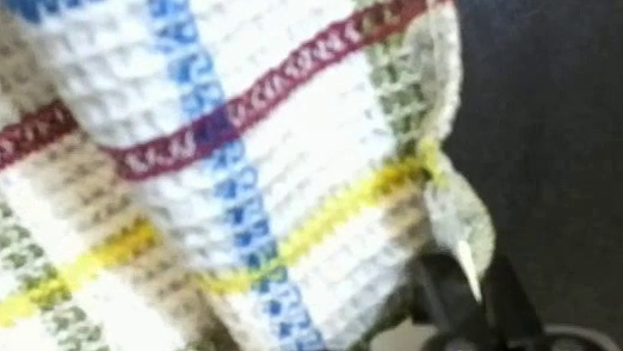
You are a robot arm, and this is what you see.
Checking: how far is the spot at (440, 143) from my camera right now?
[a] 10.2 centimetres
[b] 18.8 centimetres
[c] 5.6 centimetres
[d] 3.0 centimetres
[b] 18.8 centimetres
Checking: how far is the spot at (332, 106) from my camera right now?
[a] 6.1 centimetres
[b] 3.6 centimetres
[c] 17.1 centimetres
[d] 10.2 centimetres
[c] 17.1 centimetres
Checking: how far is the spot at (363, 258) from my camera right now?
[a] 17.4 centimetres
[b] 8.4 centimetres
[a] 17.4 centimetres
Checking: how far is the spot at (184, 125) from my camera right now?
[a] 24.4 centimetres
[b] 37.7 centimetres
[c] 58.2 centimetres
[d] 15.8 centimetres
[d] 15.8 centimetres
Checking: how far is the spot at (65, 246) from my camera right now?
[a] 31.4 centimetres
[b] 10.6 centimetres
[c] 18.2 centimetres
[c] 18.2 centimetres
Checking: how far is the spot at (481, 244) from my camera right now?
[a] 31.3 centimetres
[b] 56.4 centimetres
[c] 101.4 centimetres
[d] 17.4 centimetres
[d] 17.4 centimetres
